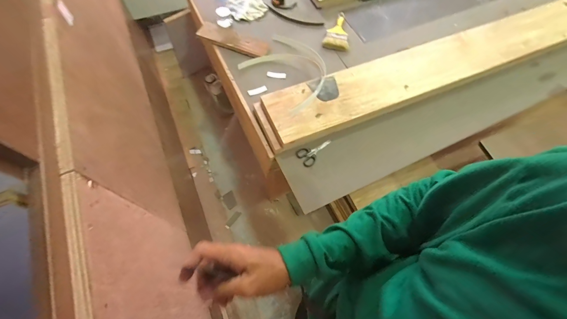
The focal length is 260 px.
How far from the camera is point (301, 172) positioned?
903 millimetres

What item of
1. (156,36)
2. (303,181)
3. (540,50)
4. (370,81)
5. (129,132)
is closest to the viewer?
(129,132)

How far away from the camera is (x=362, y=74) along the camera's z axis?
100.3 cm

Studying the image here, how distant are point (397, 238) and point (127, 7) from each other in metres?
1.925

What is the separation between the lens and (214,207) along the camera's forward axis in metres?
1.554

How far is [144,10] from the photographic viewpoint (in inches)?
64.55

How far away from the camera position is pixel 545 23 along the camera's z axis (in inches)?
48.29

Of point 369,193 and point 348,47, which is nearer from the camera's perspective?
point 348,47

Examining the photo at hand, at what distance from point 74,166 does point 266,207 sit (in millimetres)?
1221

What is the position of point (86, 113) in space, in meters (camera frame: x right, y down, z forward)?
(-0.376, -0.088, 0.499)

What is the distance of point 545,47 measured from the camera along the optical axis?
1151 mm

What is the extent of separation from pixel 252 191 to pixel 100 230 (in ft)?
3.895

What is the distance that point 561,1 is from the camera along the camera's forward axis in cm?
129.2

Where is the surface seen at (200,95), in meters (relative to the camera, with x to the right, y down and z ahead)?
(-0.572, -0.443, 1.811)

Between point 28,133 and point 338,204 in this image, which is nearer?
point 28,133

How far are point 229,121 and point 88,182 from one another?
132.8 centimetres

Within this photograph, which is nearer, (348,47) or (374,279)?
(374,279)

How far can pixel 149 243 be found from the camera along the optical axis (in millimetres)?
563

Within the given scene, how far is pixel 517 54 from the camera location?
1142 mm

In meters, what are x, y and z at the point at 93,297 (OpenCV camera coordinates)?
(-0.240, 0.174, 0.329)

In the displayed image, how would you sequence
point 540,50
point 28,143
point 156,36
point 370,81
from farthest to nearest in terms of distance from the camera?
point 156,36 → point 540,50 → point 370,81 → point 28,143

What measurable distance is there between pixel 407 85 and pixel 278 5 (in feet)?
2.314

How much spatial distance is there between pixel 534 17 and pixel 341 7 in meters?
0.887
